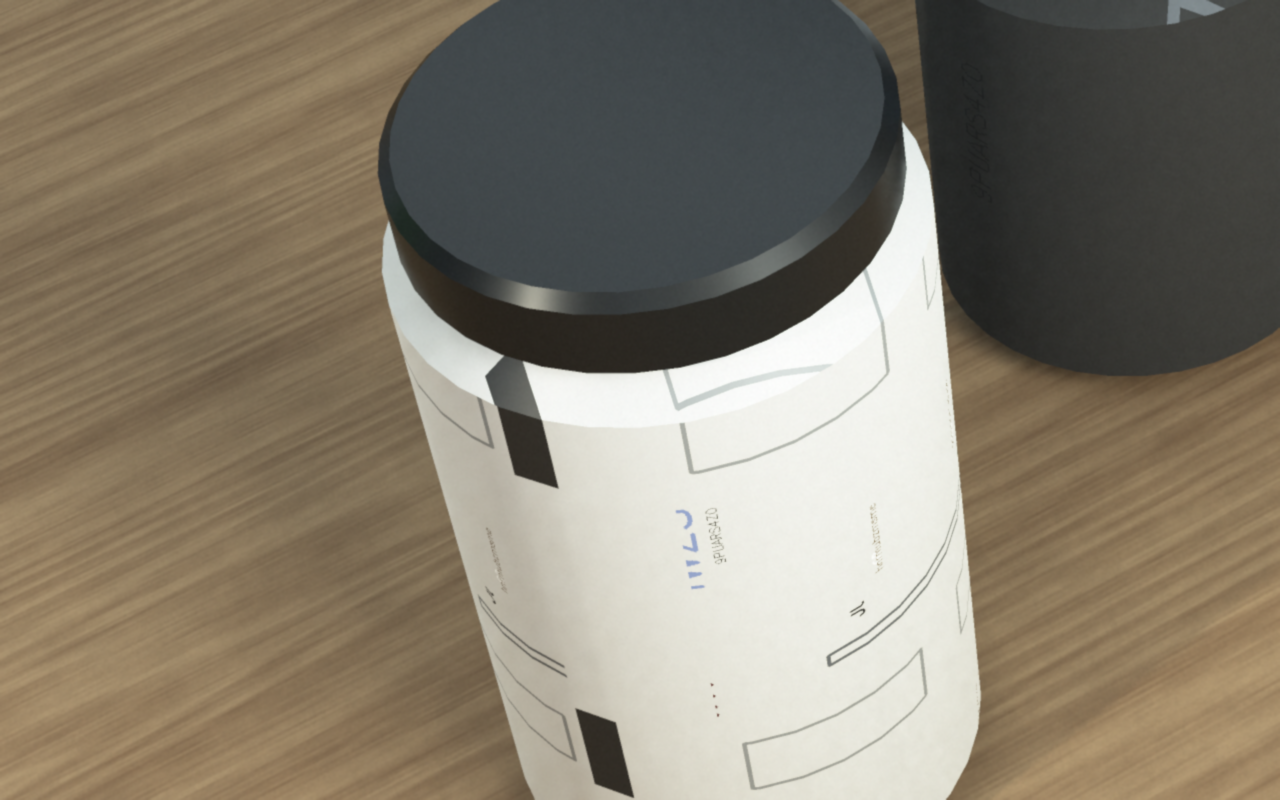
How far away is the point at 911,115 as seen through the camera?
1.969ft

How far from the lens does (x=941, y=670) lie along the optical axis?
45.9 cm

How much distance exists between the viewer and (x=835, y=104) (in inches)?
15.70

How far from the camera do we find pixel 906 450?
419 mm

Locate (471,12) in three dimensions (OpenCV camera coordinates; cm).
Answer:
(-3.6, -8.3, 64.2)

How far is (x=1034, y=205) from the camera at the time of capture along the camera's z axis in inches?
20.18

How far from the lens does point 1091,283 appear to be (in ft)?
1.708

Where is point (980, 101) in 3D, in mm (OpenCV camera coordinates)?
(57, -50, 504)

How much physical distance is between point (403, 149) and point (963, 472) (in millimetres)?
164

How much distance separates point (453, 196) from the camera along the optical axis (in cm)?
39.7

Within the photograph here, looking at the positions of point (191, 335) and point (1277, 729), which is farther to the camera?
point (191, 335)

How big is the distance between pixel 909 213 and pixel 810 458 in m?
0.036

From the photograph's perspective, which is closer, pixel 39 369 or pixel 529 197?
pixel 529 197

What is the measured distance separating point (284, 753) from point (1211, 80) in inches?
7.57

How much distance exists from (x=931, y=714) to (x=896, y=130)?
0.352ft

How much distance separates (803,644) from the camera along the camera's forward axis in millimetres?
429

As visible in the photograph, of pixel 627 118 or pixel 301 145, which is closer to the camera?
pixel 627 118

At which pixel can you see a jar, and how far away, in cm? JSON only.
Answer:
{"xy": [689, 396], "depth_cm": 39.1}
